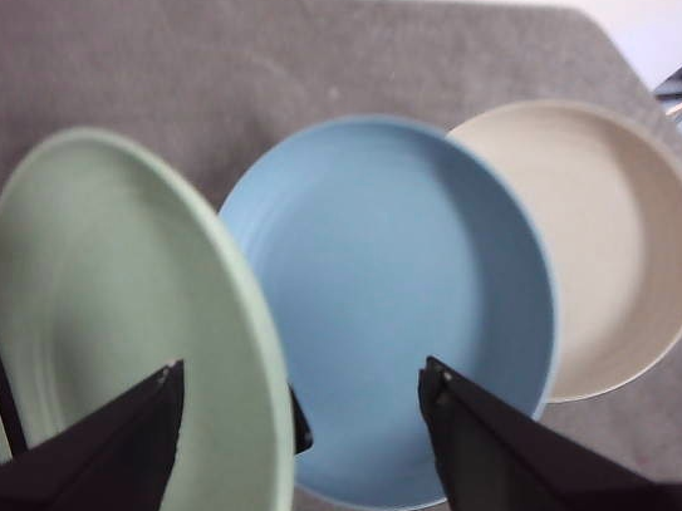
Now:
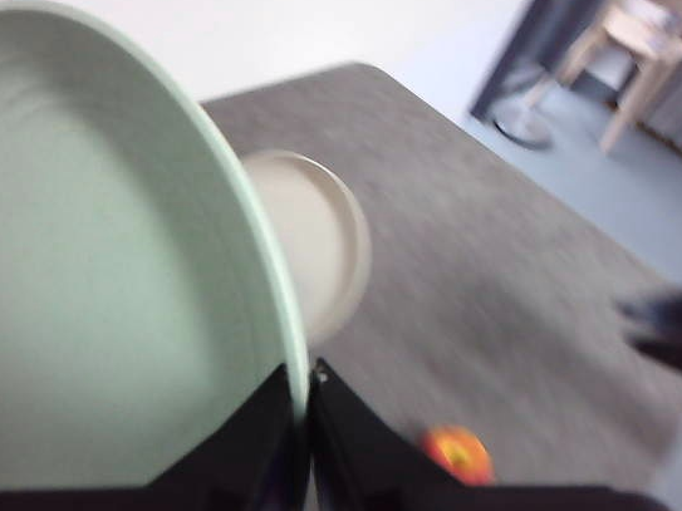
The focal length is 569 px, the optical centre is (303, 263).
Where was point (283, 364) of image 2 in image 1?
on the gripper
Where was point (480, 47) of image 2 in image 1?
out of view
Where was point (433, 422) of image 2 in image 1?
out of view
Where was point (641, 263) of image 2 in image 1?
out of view
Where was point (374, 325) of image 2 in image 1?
hidden
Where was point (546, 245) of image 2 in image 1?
out of view
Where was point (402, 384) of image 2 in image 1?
hidden
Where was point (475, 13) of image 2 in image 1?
out of view
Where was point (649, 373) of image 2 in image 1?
out of view
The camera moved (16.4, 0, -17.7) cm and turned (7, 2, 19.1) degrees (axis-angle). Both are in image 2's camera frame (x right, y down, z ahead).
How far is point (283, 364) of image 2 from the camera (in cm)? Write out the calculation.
Match in image 1: it moves with the camera, so can't triangulate
Depth by eye ≈ 12.6 cm
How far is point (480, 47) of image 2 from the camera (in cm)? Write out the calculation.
Match in image 1: out of view, so can't triangulate
Depth by eye ≈ 141.4 cm
